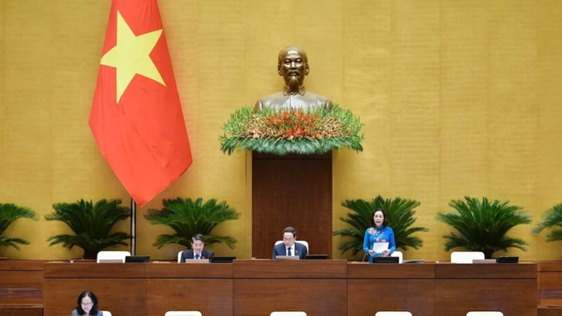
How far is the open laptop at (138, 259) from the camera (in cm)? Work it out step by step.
Endpoints: (124, 259), (149, 259)
Actual span ~ 29.4 cm
Span in the image = 149 - 124 = 25 px
Focal length ~ 1680 px
Distance = focal length * actual span / span in the image = 1680 * 29.4 / 25 = 1975.7 cm
